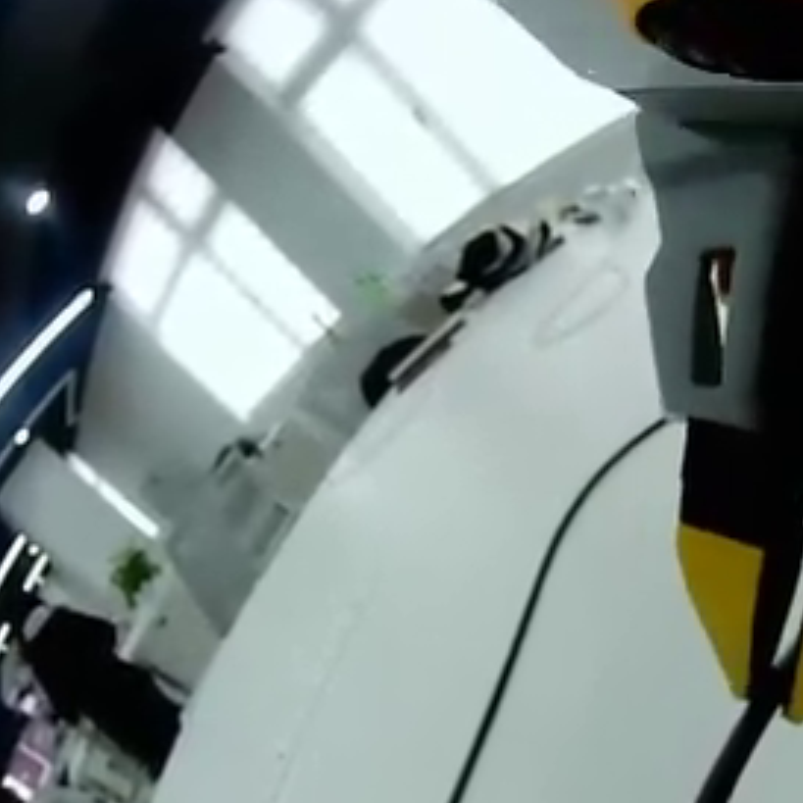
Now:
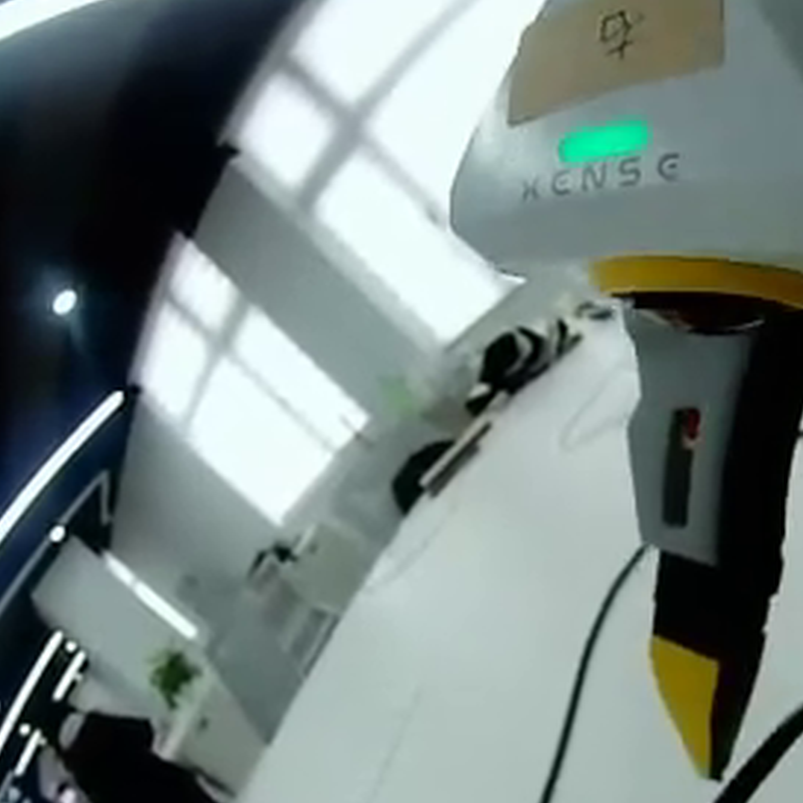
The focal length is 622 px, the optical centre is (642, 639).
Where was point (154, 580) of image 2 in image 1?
[117, 480]
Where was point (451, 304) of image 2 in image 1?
[433, 203]
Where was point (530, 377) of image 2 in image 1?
[509, 277]
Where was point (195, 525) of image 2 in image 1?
[160, 422]
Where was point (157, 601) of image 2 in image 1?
[120, 500]
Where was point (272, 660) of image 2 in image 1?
[231, 556]
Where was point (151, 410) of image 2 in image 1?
[121, 307]
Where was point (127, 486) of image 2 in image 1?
[94, 385]
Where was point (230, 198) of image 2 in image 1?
[214, 94]
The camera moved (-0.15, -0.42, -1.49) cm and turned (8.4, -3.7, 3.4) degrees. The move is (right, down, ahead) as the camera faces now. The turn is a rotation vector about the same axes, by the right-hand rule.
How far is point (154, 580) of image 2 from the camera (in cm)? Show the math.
Match in image 1: (117, 480)
Lens distortion: too large to triangulate
Depth by eye ≈ 424.7 cm
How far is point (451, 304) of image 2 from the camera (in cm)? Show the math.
Match in image 1: (433, 203)
Lens distortion: too large to triangulate
Depth by eye ≈ 243.3 cm
